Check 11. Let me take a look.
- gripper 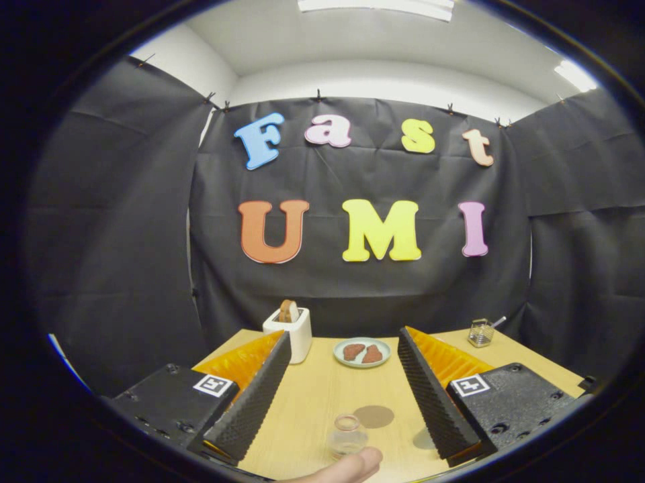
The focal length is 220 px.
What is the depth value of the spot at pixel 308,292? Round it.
86 centimetres
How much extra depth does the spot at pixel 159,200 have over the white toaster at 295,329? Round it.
14 centimetres
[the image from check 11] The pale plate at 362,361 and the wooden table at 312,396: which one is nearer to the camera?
the wooden table
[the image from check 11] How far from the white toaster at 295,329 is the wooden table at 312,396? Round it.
23 centimetres
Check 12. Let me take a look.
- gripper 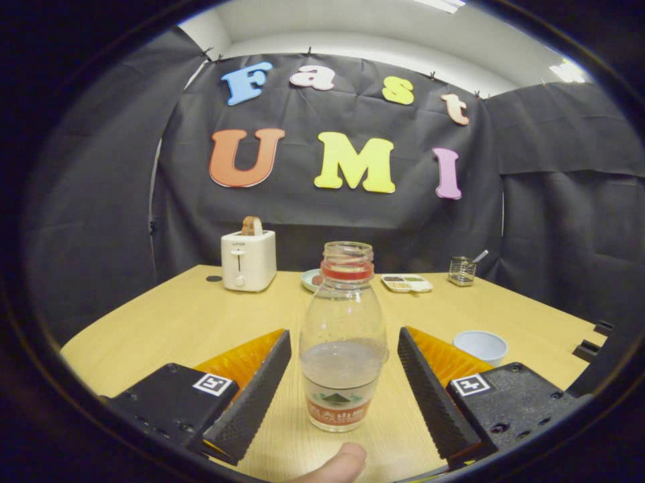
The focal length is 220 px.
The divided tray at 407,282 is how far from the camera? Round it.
63 centimetres
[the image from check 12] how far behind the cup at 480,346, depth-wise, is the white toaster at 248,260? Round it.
32 centimetres
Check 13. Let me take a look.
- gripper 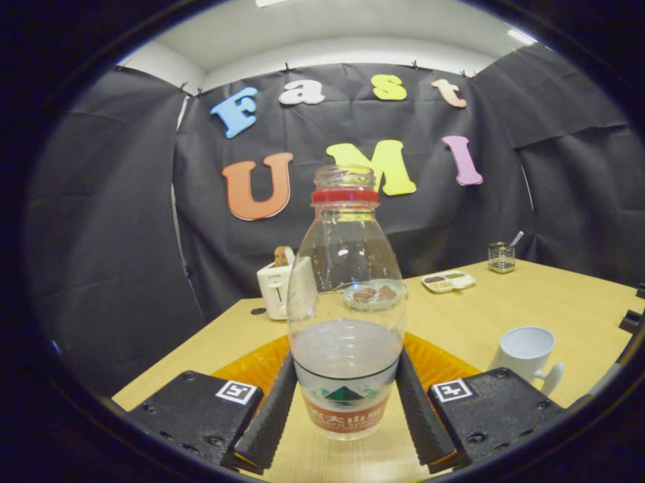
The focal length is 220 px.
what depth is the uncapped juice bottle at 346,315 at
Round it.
9 centimetres
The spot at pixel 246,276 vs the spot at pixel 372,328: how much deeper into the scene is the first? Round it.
74 centimetres
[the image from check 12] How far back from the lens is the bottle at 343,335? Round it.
12 centimetres
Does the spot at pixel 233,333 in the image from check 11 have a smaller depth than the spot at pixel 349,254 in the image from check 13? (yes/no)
no
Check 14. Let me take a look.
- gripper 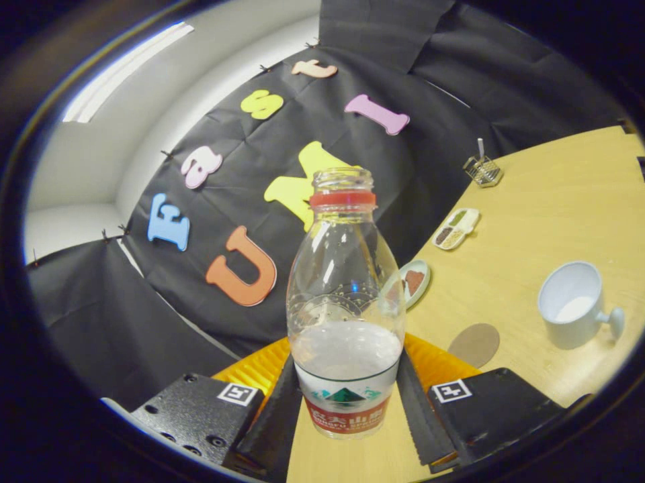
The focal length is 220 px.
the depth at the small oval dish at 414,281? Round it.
55 centimetres
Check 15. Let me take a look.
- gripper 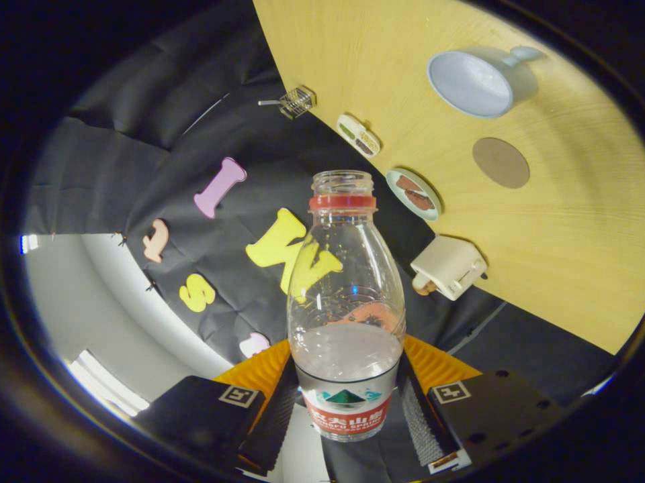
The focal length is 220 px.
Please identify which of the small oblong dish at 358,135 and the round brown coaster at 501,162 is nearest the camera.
the round brown coaster
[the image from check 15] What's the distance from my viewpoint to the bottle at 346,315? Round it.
9 centimetres
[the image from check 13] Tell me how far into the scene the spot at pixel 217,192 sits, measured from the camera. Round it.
84 centimetres
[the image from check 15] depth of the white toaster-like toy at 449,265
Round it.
50 centimetres
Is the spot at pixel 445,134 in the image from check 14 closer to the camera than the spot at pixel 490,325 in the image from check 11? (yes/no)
no
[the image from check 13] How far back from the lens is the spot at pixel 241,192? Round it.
83 centimetres
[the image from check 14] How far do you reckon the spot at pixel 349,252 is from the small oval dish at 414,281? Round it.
53 centimetres
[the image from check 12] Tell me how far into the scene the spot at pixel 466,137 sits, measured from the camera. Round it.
86 centimetres
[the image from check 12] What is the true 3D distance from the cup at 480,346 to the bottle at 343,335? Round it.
23 centimetres
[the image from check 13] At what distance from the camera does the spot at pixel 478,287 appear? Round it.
49 centimetres
